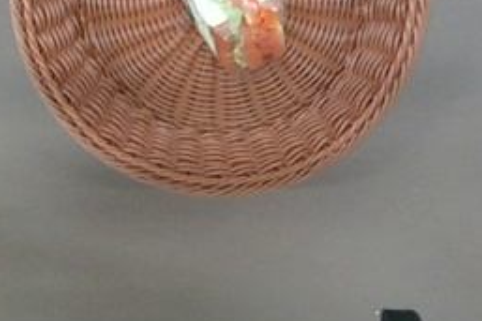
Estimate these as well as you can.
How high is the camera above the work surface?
564 millimeters

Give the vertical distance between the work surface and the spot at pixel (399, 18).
47 millimeters

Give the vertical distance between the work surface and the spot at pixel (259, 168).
43 millimeters

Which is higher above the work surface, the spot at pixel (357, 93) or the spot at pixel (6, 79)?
The spot at pixel (357, 93)

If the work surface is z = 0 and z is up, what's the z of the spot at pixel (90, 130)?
54 millimeters

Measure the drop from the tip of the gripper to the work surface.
416 millimeters

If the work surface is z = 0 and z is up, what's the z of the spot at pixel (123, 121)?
26 millimeters

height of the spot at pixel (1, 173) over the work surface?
0 millimeters

